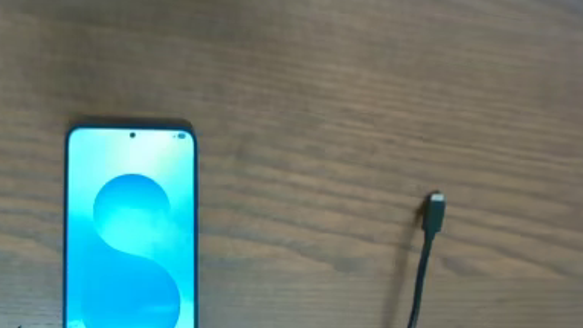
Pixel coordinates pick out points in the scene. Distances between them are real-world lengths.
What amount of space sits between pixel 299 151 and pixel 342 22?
92mm

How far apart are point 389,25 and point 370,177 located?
0.345 ft

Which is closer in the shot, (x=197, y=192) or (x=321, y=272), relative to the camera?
(x=197, y=192)

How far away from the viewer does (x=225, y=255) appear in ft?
0.972

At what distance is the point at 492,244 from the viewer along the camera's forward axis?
35.9 centimetres

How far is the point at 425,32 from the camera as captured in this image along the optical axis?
14.15 inches

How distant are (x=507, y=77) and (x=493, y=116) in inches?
1.26

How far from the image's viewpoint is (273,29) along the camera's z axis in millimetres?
322

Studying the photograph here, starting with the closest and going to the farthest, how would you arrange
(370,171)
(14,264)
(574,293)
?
(14,264) < (370,171) < (574,293)

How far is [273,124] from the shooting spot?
315 millimetres

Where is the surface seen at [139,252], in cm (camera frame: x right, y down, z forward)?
(-8.6, 5.0, 27.1)

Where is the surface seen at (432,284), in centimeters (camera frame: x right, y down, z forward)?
(9.3, 8.1, 34.0)

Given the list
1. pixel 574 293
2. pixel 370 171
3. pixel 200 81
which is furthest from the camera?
pixel 574 293

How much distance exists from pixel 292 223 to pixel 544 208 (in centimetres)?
19.1

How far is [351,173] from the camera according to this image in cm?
32.9

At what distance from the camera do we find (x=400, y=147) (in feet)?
1.127

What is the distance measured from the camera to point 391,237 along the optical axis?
13.15 inches

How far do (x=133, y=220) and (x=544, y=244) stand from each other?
288 mm

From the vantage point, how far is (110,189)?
0.269m

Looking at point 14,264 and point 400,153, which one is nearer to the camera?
point 14,264

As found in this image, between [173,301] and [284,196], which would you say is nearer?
[173,301]

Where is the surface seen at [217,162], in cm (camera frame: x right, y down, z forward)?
(-4.6, -0.1, 30.1)

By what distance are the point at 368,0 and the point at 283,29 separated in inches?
2.58
